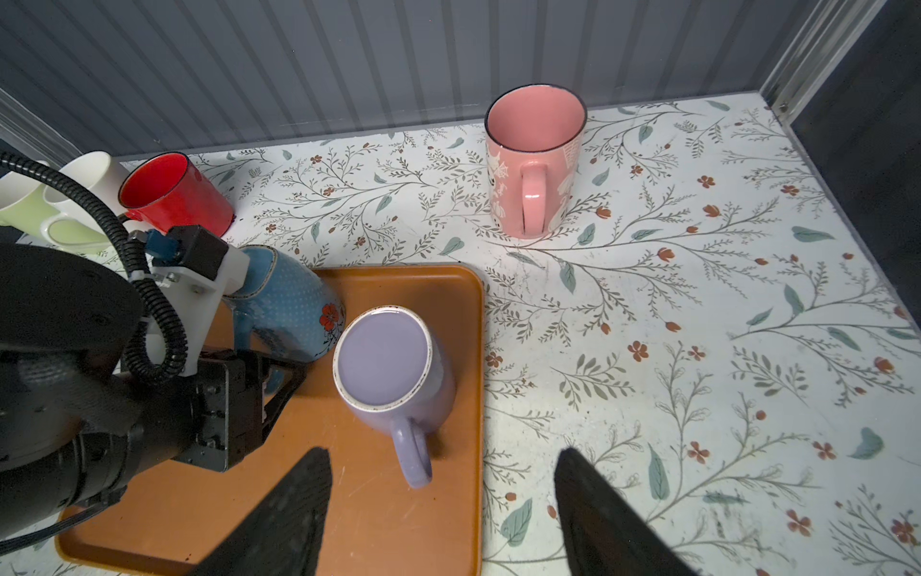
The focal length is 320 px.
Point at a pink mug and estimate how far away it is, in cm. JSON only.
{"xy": [535, 118], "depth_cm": 32.1}
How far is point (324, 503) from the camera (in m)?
0.09
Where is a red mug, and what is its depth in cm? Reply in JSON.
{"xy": [168, 197], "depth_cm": 37.5}
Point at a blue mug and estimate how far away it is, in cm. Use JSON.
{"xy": [286, 306], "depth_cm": 26.5}
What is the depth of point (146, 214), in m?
0.38
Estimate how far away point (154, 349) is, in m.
0.19
